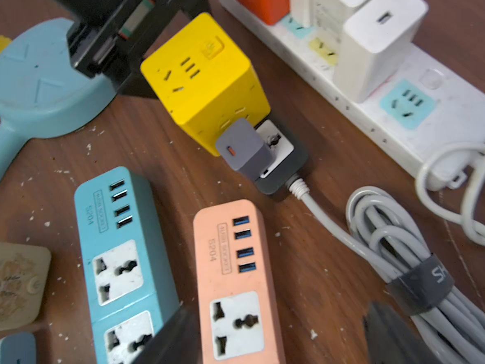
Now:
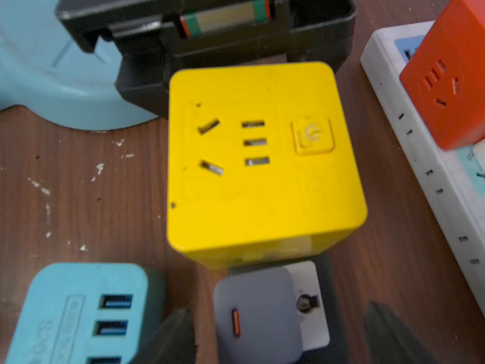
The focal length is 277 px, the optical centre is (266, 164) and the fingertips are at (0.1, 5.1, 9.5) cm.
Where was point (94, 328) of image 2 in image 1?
[111, 199]
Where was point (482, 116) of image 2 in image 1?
out of view
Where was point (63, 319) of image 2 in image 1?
[95, 202]
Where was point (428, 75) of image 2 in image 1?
out of view
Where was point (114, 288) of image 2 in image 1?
[113, 180]
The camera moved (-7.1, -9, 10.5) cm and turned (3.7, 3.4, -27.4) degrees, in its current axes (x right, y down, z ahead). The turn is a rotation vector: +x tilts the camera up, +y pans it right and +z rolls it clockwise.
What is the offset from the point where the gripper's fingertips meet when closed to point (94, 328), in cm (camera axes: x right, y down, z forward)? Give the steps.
Same point in image 1: (111, 199)
Lens distortion: small
Without the rotation = (111, 199) rotated by (-3.7, -3.4, 27.4) degrees = (86, 136)
Parallax in y = 136 - 328 = -192 px
Pixels from centre = 136 - 164 = -28 px
Depth = (focal length * move down - pixels from centre * move ahead) / parallax = (277 * (-9) - (-28) * 10.5) / (-192) = (-2493 - (-294)) / (-192) = -2199 / (-192) = 11.5 cm
Right of the camera ~ -7.2 cm
Down from the camera ~ 6.4 cm
From the fingertips = (right, down, depth) - fingertips = (-7.2, 6.4, 11.5) - (0.1, 5.1, 9.5) = (-7.3, 1.3, 2.0) cm
Would closing now pinch that exact spot? no
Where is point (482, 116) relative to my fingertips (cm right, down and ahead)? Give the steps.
Same point in image 1: out of view, so can't triangulate
Depth by eye ~ 15.1 cm
Right of the camera ~ 11.8 cm
Down from the camera ~ -2.4 cm
From the fingertips = (right, down, depth) - fingertips = (11.8, -2.4, 15.1) - (0.1, 5.1, 9.5) = (11.7, -7.5, 5.6) cm
Would closing now pinch that exact spot? no
